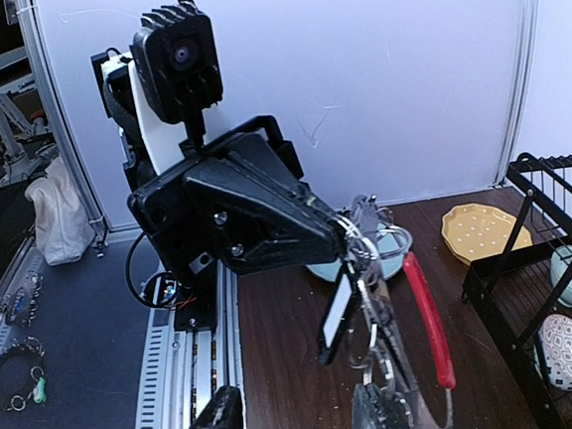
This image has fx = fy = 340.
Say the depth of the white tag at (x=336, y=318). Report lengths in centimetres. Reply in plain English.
Seen from the camera, the white tag at (x=336, y=318) lies at a depth of 12.3 cm.

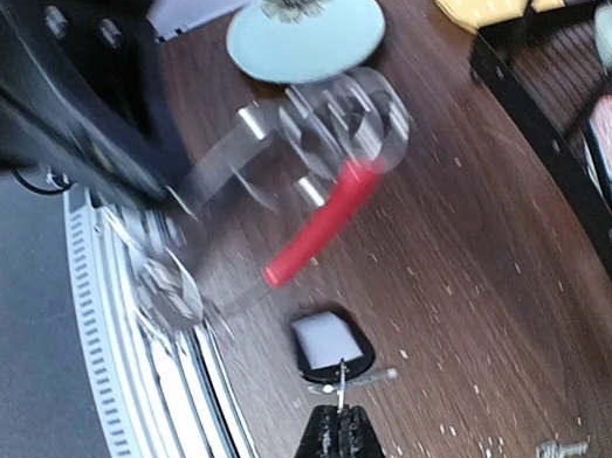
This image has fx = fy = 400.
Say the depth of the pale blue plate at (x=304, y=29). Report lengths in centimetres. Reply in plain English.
Seen from the camera, the pale blue plate at (x=304, y=29) lies at a depth of 46.5 cm.

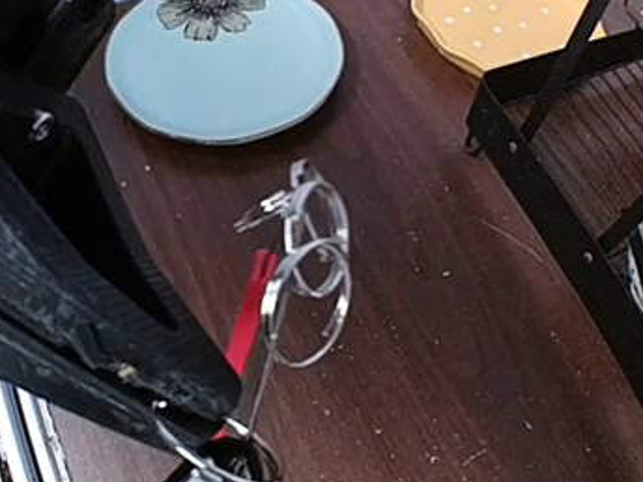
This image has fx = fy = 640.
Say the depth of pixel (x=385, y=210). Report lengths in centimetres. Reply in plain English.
Seen from the camera, pixel (x=385, y=210) lies at a depth of 46.7 cm.

